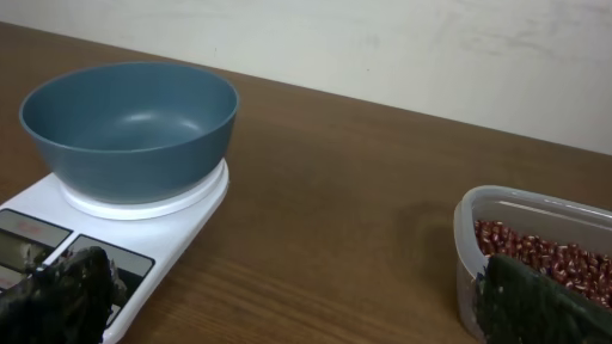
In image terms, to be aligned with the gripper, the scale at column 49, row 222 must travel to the right.
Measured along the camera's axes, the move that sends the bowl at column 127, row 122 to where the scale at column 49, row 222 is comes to 2.1 centimeters to the left, 8.0 centimeters down and 9.1 centimeters back.
